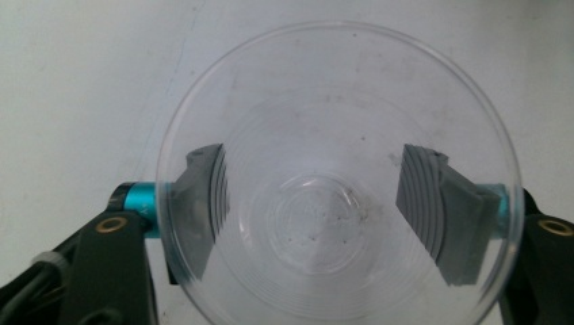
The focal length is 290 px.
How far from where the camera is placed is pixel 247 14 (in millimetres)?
190

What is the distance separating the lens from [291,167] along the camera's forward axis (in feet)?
0.50

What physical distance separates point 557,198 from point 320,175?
0.12 m

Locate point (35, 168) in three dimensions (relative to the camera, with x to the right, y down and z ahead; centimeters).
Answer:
(-14.2, 0.3, 16.5)

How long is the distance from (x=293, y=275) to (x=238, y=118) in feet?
0.29

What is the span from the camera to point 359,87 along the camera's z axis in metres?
0.17

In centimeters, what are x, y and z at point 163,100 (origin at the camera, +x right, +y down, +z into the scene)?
(-7.4, -3.7, 17.4)

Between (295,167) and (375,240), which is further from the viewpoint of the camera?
(295,167)

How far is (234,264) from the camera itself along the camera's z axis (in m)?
0.12

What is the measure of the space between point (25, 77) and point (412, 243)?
0.804 feet

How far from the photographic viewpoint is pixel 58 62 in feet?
0.62

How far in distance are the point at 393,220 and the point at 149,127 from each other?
14.0cm

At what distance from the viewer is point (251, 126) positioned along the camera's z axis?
16.3 centimetres

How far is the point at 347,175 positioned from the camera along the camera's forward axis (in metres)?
0.15

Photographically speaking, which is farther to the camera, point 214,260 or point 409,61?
point 409,61

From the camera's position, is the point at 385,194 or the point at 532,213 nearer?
the point at 532,213

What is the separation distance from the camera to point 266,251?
0.419ft

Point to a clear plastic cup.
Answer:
[332,203]
